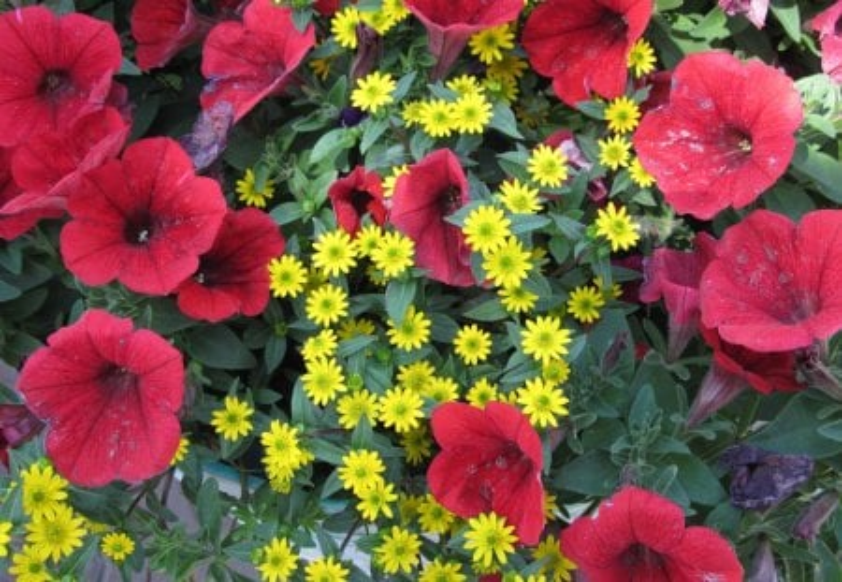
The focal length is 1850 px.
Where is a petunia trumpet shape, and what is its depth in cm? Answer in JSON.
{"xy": [105, 399], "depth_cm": 73.3}
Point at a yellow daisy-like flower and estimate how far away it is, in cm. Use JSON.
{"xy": [42, 491], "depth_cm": 71.7}
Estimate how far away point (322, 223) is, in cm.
75.9
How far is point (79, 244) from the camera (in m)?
0.737
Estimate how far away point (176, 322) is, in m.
0.760
